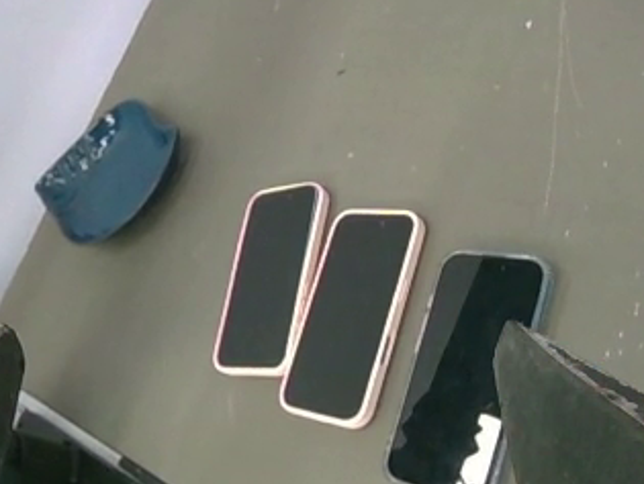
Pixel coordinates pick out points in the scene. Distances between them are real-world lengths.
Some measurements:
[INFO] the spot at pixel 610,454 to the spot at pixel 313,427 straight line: 45 centimetres
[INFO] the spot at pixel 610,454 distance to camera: 10 centimetres
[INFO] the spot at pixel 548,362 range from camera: 13 centimetres
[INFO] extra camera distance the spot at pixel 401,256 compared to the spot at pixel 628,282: 9 centimetres
